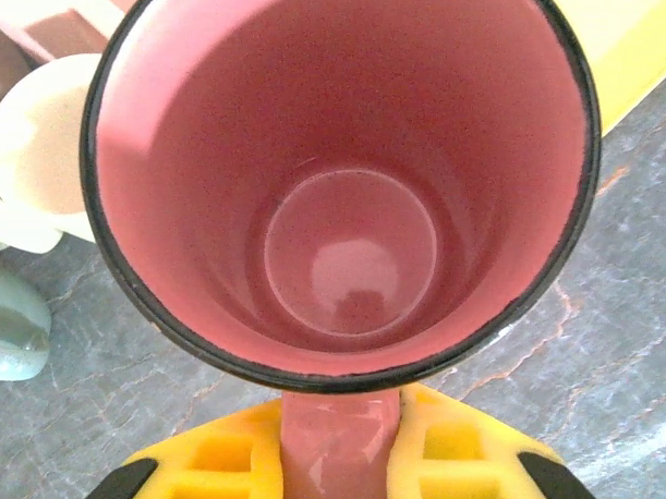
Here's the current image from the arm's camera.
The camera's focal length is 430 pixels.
Q: Tell me the distance between the camera and the spot at (368, 473). Report lengths in metres.
A: 0.066 m
Q: Where along the depth axis is the spot at (521, 263), counting from the camera? Report lengths in metres.
A: 0.069 m
Q: Need depth of the spot at (574, 177) from the camera. Report lengths in metres.
A: 0.064 m
